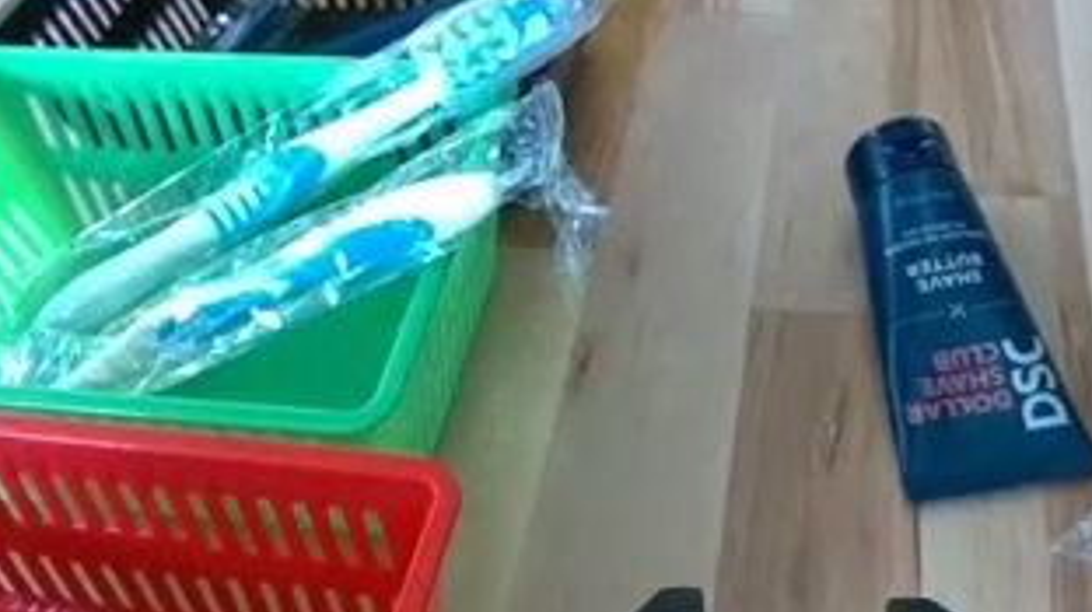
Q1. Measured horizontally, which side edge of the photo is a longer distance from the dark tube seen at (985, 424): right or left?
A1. left

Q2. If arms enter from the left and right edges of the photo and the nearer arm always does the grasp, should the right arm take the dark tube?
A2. yes

